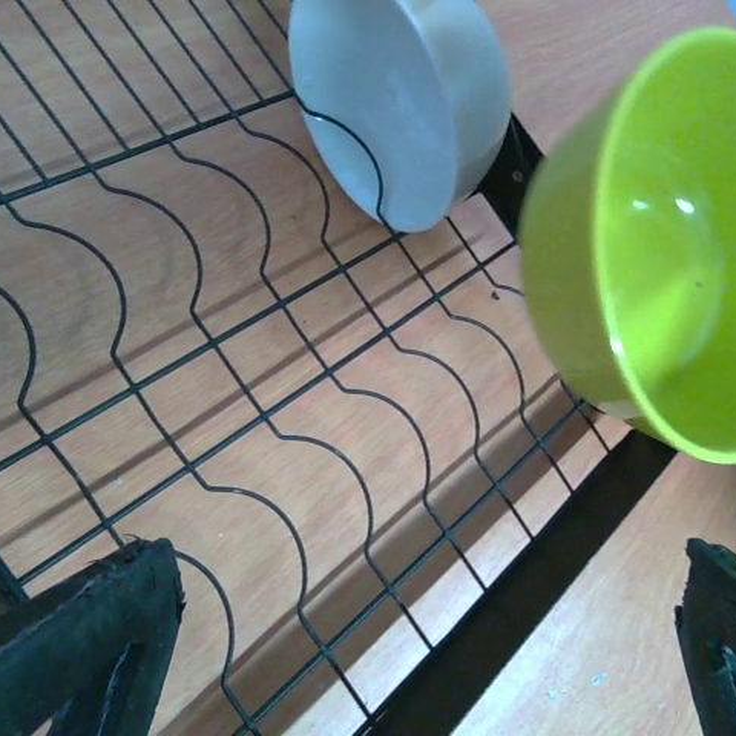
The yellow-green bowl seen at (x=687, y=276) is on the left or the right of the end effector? right
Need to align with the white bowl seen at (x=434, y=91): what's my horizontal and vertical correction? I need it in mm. right 1, up 66
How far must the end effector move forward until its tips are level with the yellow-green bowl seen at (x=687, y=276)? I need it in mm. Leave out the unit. 129
